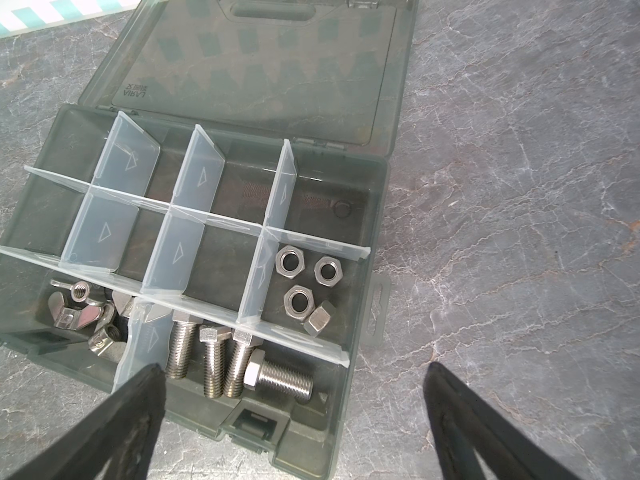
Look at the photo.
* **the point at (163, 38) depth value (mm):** 284
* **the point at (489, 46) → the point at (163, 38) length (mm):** 342
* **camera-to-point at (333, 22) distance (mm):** 276
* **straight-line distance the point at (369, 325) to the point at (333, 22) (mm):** 282
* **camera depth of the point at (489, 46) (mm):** 264
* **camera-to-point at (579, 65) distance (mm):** 255
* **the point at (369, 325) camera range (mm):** 221
